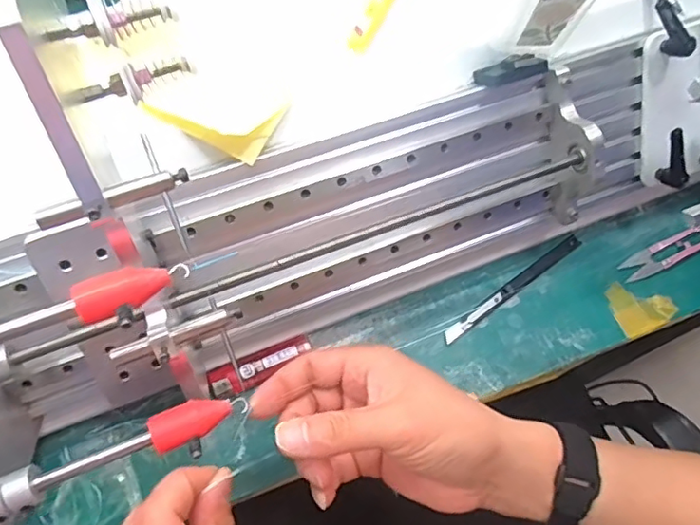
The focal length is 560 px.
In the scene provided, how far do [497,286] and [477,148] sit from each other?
0.128m

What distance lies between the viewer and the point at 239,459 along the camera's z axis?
0.398 meters

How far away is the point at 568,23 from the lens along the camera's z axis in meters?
0.349

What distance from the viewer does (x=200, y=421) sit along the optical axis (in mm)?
294

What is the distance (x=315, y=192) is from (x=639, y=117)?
0.263 metres

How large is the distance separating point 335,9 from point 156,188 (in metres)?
0.192

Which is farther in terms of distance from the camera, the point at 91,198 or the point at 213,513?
the point at 213,513

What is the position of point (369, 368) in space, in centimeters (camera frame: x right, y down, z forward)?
(1.2, 6.2, 32.7)

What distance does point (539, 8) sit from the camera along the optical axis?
0.332 meters

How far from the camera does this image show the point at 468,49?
379 mm

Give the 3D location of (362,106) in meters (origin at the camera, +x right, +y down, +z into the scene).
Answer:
(0.009, -0.107, 0.381)

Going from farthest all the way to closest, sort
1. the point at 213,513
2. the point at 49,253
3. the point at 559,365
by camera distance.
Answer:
the point at 559,365 → the point at 49,253 → the point at 213,513

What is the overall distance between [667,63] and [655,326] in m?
0.205

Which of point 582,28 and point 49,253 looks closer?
point 49,253

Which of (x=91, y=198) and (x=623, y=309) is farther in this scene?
(x=623, y=309)

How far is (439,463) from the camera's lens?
0.951ft

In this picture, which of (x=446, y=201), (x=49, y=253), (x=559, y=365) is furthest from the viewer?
(x=559, y=365)

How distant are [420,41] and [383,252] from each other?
14.7cm

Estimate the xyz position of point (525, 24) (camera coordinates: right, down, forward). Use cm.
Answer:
(11.1, -15.1, 34.7)

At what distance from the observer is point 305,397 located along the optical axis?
34.2cm

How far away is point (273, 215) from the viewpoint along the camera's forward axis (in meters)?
0.356

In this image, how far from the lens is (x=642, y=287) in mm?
454

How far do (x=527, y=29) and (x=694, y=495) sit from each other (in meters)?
0.297
